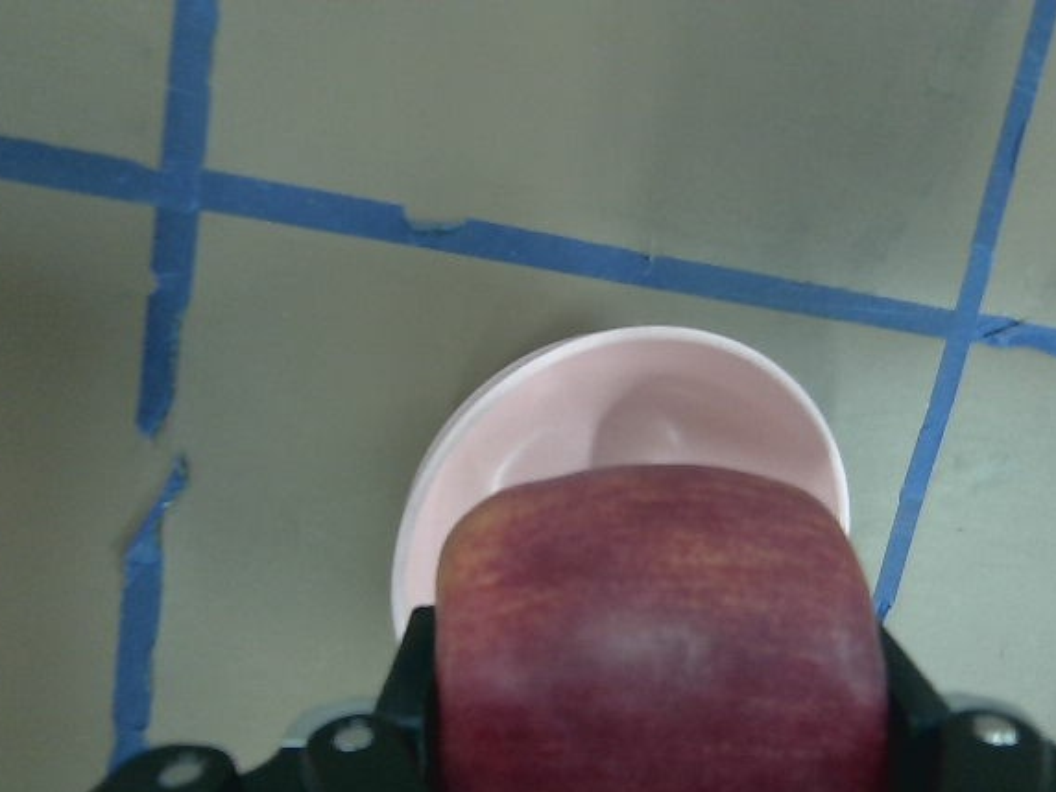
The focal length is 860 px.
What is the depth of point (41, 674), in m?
0.228
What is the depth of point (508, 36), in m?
0.221
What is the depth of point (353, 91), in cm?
21.4
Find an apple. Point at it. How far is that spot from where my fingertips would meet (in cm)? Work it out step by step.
Where the fingertips would meet: at (640, 649), depth ~ 15.9 cm
Apple: at (660, 660), depth ~ 12.1 cm
Forward = object depth - fingertip depth = 12.1 - 15.9 = -3.8 cm
Right of the fingertips ~ 0.0 cm
Down from the fingertips ~ -0.8 cm
Distance = sqrt(forward**2 + right**2 + down**2) = sqrt((-3.8)**2 + 0.0**2 + (-0.8)**2) = 3.9 cm
